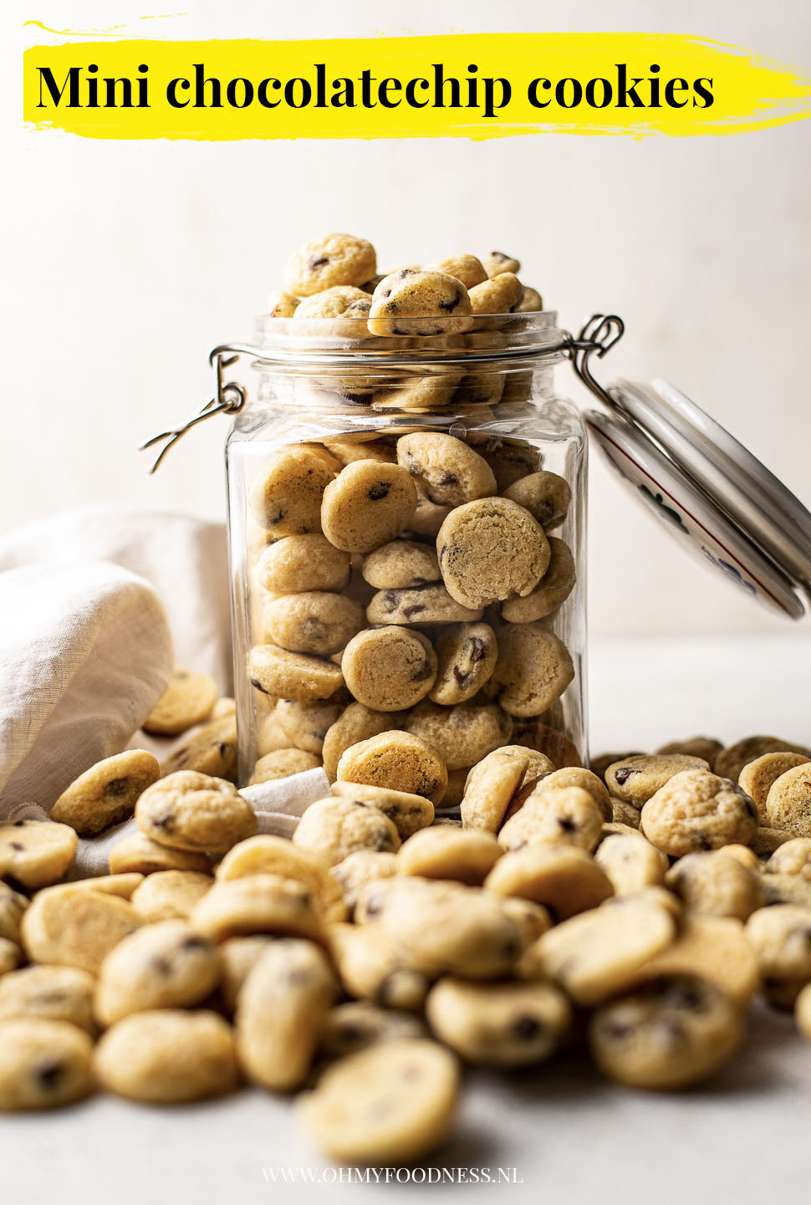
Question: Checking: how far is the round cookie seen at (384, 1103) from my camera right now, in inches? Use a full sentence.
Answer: The camera is separated from the round cookie seen at (384, 1103) by 13.1 in.

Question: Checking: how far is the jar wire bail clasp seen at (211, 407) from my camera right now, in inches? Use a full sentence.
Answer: The camera is separated from the jar wire bail clasp seen at (211, 407) by 19.5 in.

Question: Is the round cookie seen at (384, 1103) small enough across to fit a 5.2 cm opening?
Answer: yes

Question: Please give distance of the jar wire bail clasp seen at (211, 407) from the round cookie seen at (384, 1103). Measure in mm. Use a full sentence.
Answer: The real-world distance between the jar wire bail clasp seen at (211, 407) and the round cookie seen at (384, 1103) is approximately 226 mm.

